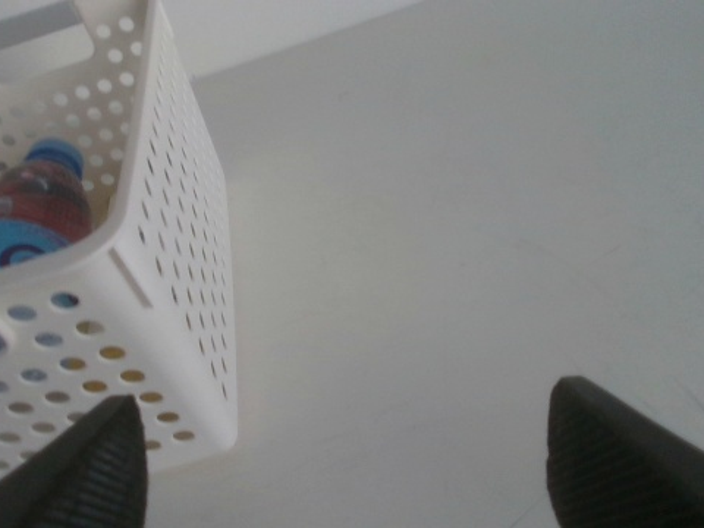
<question>depth of the dustbin located at (179, 279)
1. 27.3 cm
2. 40.8 cm</question>
<answer>1</answer>
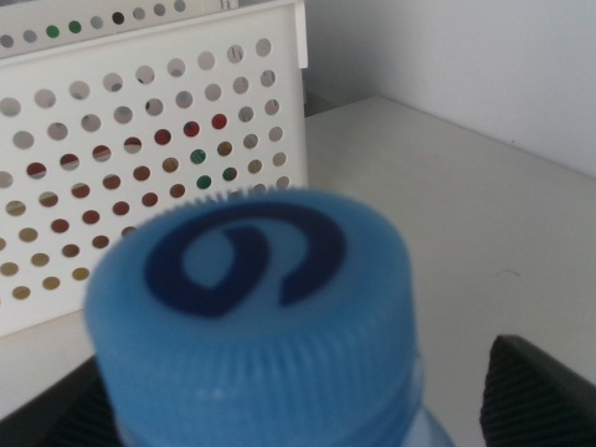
<question>depth of the blue cap located at (252, 279)
1. 33.9 cm
2. 23.8 cm
3. 11.8 cm
4. 16.8 cm</question>
<answer>3</answer>
